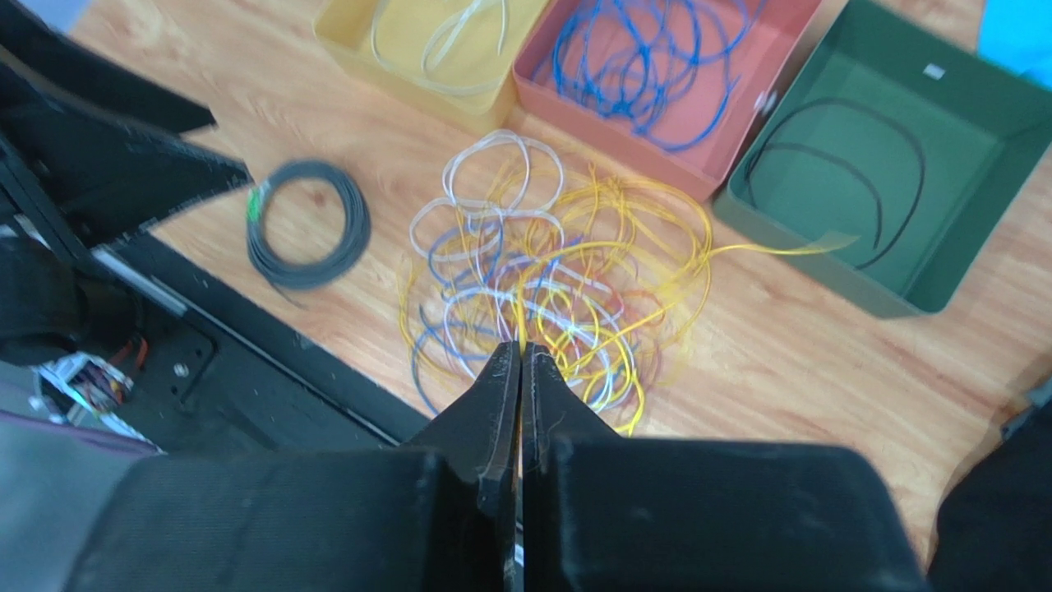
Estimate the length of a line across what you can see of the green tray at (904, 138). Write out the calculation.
Real size ≈ 20.6 cm
Edge pixels: (815, 277), (960, 50)
Size in the image = sqrt((960 - 815)^2 + (277 - 50)^2) = 269 px
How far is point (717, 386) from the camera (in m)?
0.448
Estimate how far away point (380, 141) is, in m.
0.507
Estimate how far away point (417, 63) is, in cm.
51.2
